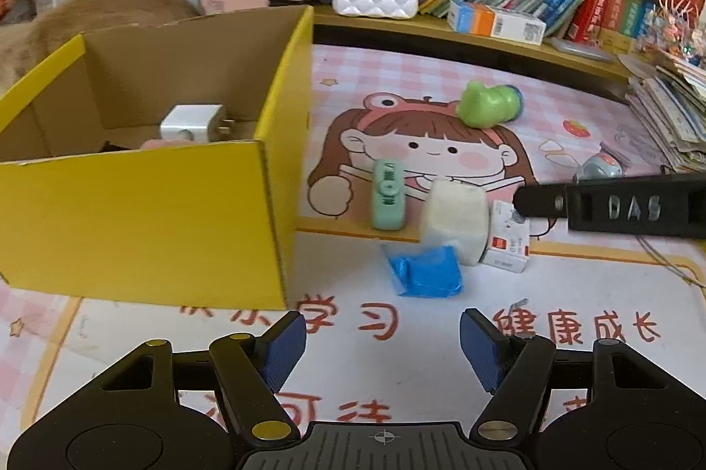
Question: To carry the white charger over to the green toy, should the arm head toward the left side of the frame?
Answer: no

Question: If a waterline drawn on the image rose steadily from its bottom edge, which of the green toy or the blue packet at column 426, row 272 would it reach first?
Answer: the blue packet

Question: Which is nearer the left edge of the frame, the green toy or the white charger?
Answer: the white charger

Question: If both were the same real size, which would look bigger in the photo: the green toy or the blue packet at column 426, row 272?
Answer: the blue packet

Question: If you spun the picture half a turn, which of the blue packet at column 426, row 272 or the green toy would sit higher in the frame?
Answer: the blue packet

